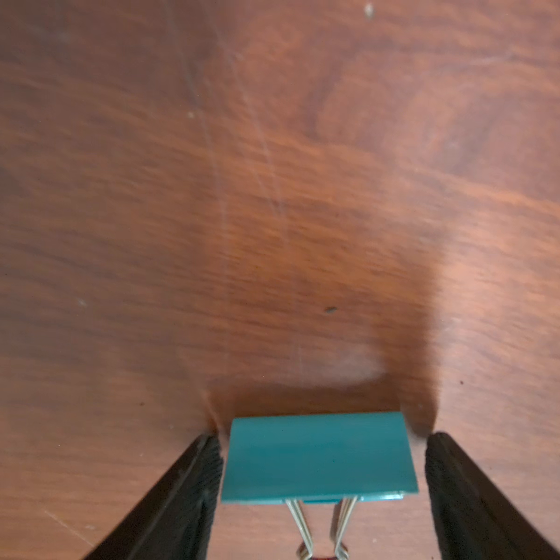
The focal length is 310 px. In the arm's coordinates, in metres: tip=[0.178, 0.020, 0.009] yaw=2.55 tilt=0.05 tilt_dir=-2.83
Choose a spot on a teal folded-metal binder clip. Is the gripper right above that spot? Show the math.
Teal folded-metal binder clip: pixel (319, 458)
Spot straight below the gripper: (328, 454)
Error right in the image ≈ -0.003 m
Error up in the image ≈ 0.011 m
Image right, in the arm's axes = (cos(yaw), sin(yaw)) = (cos(2.55), sin(2.55)) = (-0.830, 0.558)
Image up, in the arm's axes = (-sin(yaw), cos(yaw)) = (-0.558, -0.830)
Move = error right × image right + error up × image up = -0.003 × (-0.830, 0.558) + 0.011 × (-0.558, -0.830) = (-0.004, -0.011) m
Target = tip + move = (0.178, 0.020) + (-0.004, -0.011) = (0.174, 0.009) m
Length of the move = √((-0.004)² + (-0.011)²) = 0.012 m
Lined up (within 0.02 m)? 0.012 < 0.02, so yes
